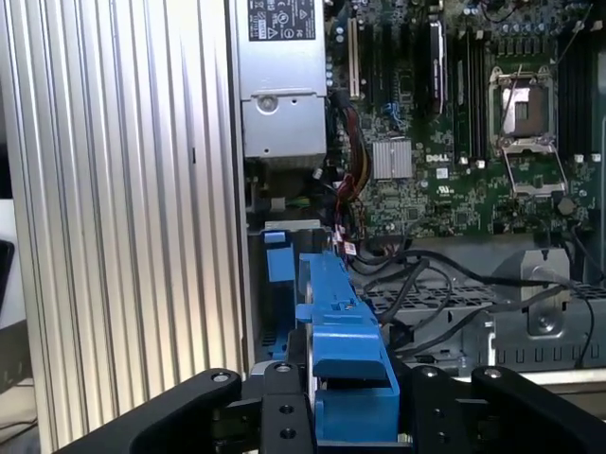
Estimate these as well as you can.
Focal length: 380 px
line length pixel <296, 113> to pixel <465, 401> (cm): 23.9
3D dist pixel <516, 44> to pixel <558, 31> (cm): 5.2
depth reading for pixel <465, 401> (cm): 10.6
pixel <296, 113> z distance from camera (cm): 29.2
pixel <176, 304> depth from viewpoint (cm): 48.4
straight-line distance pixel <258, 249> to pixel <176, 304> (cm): 22.8
